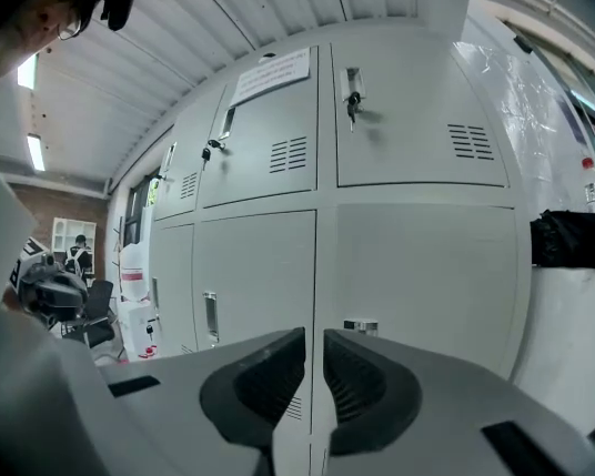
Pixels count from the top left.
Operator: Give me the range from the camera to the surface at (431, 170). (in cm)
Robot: 17.8 cm.
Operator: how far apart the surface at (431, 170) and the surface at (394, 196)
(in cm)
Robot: 6.7 cm.
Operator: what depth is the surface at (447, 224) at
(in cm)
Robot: 16.5 cm.
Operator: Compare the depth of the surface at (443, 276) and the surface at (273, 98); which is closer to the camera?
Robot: The surface at (443, 276).
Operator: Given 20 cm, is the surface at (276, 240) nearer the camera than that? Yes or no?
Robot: No.
